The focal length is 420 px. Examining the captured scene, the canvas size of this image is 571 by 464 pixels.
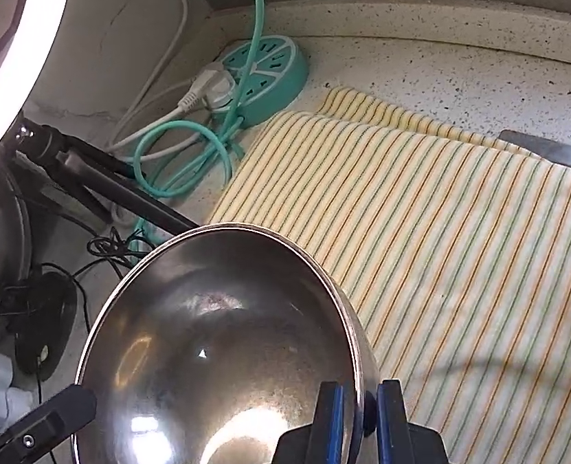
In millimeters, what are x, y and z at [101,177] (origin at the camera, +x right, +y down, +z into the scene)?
(-147, -46, 316)

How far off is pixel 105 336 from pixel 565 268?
9.46 inches

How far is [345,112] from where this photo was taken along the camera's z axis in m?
0.363

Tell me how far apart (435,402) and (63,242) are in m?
0.491

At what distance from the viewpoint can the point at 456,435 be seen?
185 mm

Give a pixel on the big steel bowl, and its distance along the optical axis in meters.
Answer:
(219, 357), 0.182 meters

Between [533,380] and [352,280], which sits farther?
[352,280]

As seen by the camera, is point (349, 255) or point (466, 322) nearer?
point (466, 322)

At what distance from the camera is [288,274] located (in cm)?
16.5

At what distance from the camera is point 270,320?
174 mm

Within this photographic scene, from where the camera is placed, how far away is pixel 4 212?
487 mm

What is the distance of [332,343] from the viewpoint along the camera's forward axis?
15.3cm

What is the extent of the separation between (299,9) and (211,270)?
350 millimetres

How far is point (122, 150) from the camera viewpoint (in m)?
0.383

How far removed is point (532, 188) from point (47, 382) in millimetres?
508

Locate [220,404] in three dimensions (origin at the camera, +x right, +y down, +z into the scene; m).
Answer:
(-0.031, 0.075, 0.176)

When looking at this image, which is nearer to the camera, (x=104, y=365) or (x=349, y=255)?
(x=104, y=365)

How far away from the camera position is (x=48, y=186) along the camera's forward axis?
500mm
